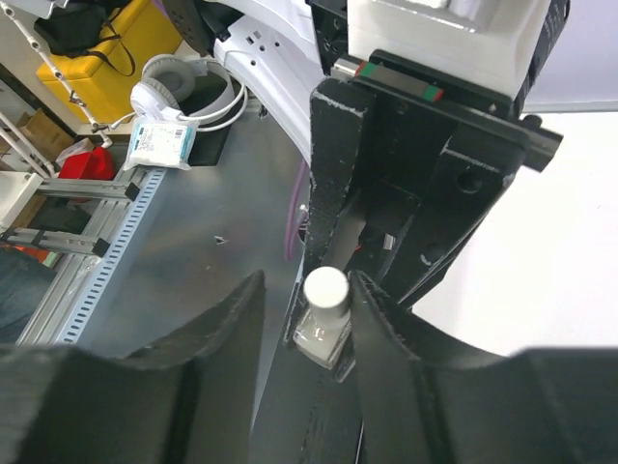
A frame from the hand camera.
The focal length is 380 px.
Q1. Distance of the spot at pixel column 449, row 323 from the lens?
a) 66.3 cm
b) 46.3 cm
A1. b

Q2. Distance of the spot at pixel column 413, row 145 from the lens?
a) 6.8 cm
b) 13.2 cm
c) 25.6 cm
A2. b

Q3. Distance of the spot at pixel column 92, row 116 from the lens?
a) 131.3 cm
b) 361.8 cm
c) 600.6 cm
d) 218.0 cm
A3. d

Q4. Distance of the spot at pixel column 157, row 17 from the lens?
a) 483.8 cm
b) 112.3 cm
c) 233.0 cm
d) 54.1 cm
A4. c

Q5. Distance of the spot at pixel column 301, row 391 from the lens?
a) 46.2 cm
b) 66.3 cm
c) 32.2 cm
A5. a

